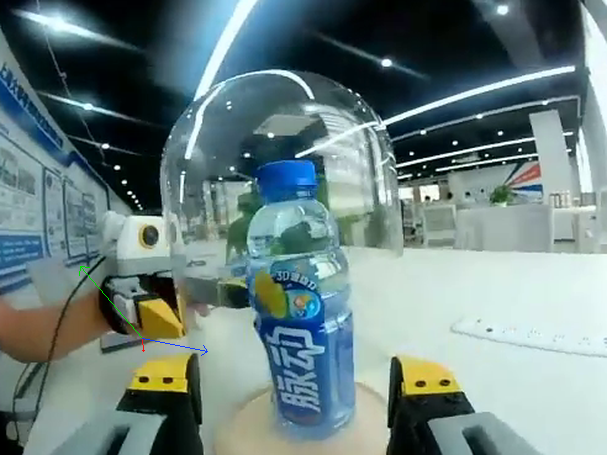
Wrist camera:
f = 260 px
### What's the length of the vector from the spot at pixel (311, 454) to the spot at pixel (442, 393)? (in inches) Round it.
5 inches

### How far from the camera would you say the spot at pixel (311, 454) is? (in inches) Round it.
5 inches

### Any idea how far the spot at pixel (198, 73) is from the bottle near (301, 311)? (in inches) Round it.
128 inches

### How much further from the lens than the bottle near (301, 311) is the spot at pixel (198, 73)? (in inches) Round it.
93 inches

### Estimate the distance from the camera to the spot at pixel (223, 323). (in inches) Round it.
18 inches

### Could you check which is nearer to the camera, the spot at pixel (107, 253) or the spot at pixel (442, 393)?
the spot at pixel (442, 393)

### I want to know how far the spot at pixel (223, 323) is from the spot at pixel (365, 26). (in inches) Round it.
114 inches

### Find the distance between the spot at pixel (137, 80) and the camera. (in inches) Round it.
91 inches

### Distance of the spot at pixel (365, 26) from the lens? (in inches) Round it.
81 inches

